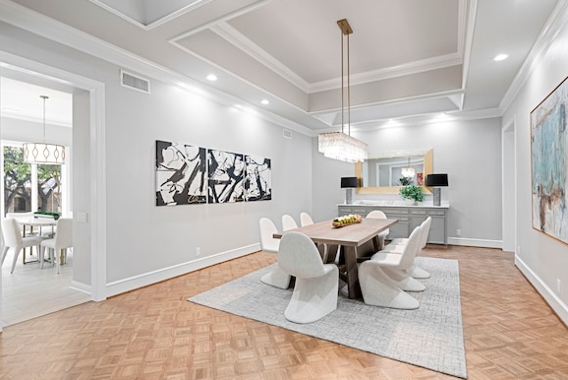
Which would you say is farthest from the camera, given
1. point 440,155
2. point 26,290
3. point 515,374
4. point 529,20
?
point 440,155

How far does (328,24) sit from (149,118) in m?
2.58

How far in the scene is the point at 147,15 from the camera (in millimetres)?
3042

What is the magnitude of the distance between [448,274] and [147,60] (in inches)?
193

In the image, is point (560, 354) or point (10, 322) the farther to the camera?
point (10, 322)

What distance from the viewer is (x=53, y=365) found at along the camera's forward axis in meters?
2.17

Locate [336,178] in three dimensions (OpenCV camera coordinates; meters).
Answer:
(1.32, -0.29, 7.74)

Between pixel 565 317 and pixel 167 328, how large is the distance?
3.53 metres

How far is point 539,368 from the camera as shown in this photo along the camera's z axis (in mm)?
2114

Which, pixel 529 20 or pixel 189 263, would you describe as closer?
pixel 529 20

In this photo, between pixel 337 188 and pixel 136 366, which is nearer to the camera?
pixel 136 366

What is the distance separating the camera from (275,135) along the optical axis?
6.61 m

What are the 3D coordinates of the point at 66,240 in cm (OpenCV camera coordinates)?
(-322, 75, 452)

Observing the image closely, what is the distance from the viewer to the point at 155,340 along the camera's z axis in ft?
8.32

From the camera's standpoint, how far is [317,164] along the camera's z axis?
8.00 metres

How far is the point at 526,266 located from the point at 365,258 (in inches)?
86.7

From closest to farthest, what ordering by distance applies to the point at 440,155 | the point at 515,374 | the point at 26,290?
the point at 515,374
the point at 26,290
the point at 440,155

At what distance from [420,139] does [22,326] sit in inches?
282

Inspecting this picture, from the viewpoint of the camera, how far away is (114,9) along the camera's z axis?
9.11 feet

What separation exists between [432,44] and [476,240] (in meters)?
4.05

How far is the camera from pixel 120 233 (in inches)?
144

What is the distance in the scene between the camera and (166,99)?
4240 millimetres

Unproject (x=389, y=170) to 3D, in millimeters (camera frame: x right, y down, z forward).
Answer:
(2437, -446, 7112)
